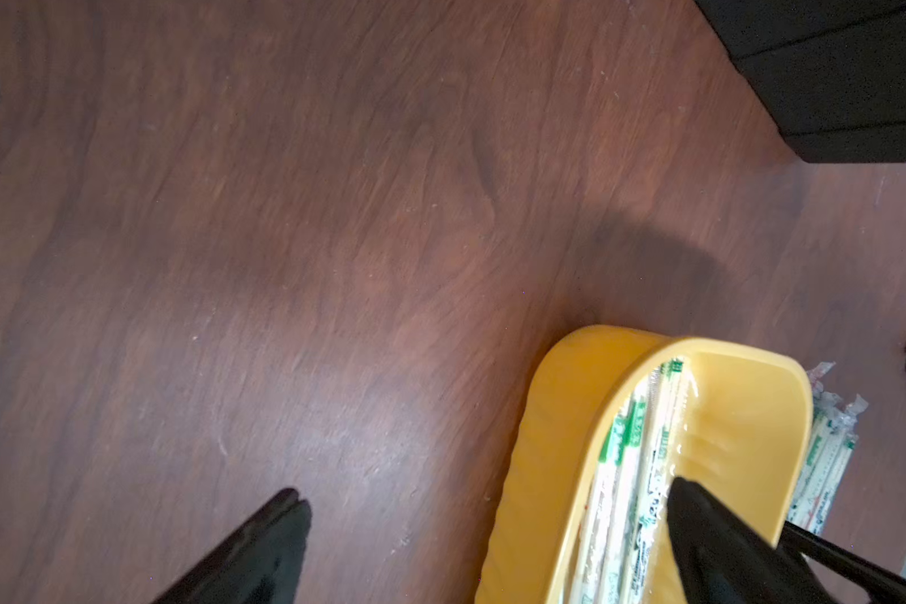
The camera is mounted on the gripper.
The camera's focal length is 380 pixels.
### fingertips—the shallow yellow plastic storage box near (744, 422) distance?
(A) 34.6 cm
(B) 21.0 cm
(B) 21.0 cm

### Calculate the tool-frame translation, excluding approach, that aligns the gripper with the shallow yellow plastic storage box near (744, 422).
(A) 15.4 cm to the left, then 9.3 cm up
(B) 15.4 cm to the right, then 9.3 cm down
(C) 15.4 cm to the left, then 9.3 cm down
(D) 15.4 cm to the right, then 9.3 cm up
(B) 15.4 cm to the right, then 9.3 cm down

